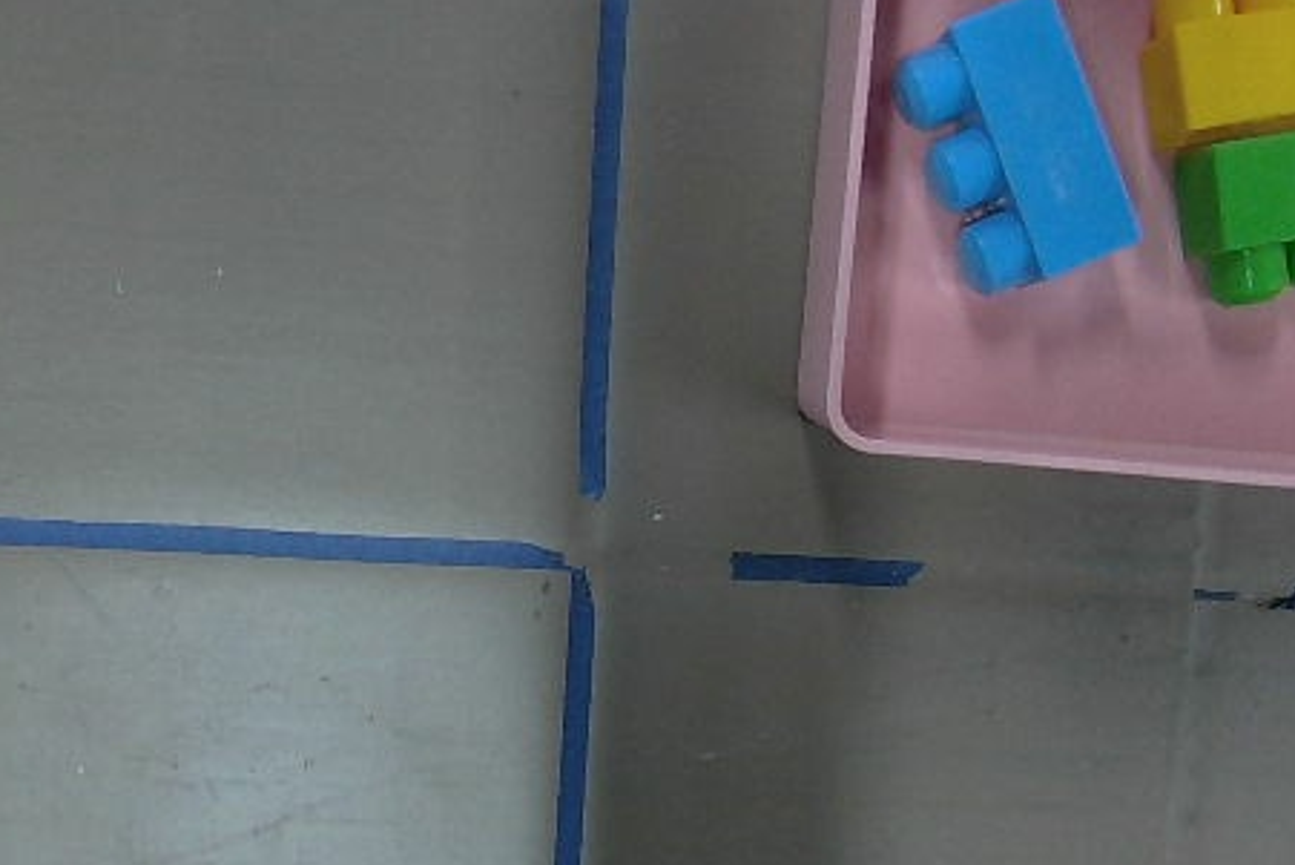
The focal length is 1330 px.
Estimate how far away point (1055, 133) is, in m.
0.469
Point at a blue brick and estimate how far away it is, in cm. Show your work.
Pixel: (1032, 159)
Endpoints: (965, 22), (1062, 271)
Size in the image = sqrt((1062 - 965)^2 + (271 - 22)^2) = 267 px
Physical size ≈ 9.3 cm
Distance from the camera = focal length * physical size / size in the image = 1330 * 9.3 / 267 = 46.3 cm
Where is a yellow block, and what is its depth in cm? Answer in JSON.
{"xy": [1250, 58], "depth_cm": 46.8}
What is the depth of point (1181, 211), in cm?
50.2
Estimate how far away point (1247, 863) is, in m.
0.530
